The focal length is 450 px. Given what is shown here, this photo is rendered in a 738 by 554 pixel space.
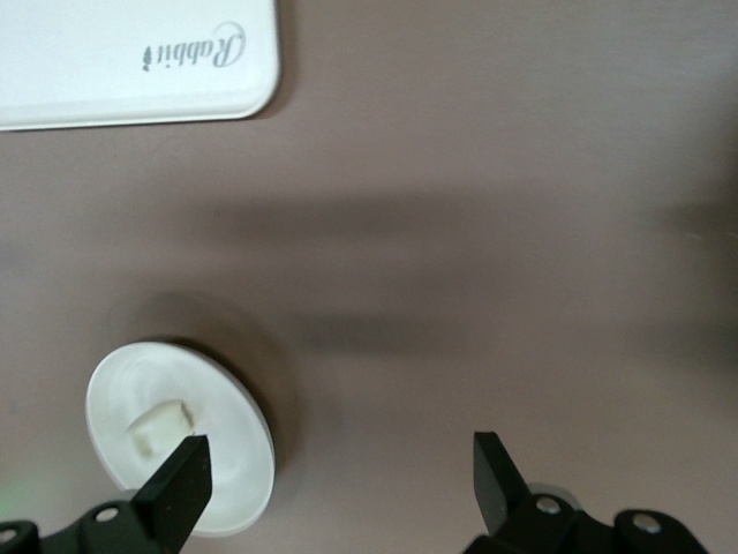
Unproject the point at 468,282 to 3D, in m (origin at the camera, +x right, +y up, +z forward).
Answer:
(0.066, -0.002, 0.306)

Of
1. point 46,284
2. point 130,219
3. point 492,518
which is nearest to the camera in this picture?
point 492,518

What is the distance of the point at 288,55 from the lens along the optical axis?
0.977 ft

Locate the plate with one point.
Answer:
[219, 473]

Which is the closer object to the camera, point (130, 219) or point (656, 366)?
point (656, 366)

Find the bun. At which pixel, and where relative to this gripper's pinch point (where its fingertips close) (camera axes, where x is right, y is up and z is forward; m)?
(159,425), offset (-0.194, -0.081, 0.263)

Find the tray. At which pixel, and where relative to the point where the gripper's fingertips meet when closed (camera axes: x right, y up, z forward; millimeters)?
(128, 58), offset (-168, 222, 161)

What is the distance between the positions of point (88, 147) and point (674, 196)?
1.405 feet

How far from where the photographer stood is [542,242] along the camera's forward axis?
0.28 m

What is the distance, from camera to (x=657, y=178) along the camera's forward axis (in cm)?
25.7

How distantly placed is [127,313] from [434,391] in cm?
28.4

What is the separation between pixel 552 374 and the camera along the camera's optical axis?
1.007ft

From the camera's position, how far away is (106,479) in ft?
1.59

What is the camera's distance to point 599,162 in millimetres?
263

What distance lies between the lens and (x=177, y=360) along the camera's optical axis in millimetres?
391

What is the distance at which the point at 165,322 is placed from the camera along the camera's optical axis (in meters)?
0.40

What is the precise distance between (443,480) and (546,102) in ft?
0.94

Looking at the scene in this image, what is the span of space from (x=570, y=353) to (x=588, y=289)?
0.05 m

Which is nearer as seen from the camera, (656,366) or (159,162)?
(656,366)

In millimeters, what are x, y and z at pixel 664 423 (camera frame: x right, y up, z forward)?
(195, -96, 294)
